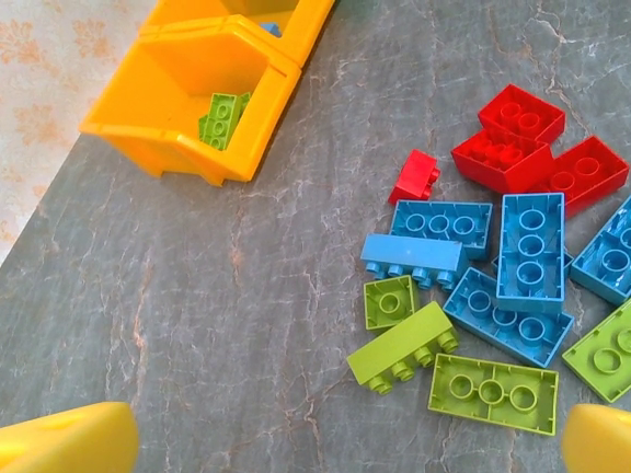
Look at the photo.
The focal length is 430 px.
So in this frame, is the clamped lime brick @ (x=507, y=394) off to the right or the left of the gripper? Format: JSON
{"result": "right"}
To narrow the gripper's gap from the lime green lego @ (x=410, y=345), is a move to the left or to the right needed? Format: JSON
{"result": "right"}
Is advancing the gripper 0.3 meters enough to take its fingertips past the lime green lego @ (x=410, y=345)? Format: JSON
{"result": true}
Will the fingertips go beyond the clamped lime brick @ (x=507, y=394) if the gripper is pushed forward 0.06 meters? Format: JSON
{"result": false}
